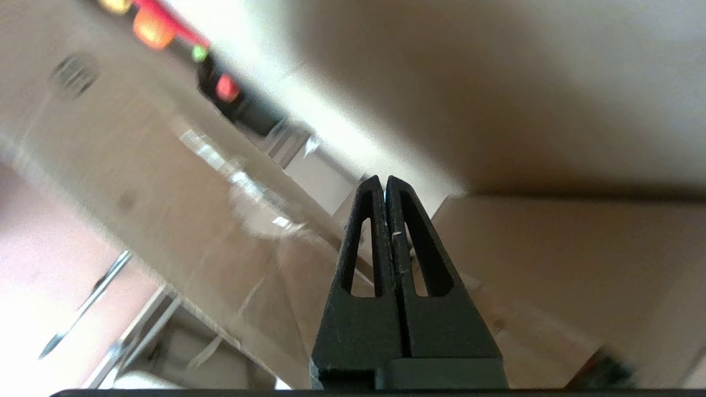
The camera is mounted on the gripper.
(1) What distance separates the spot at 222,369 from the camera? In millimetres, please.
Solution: Approximately 1085 mm.
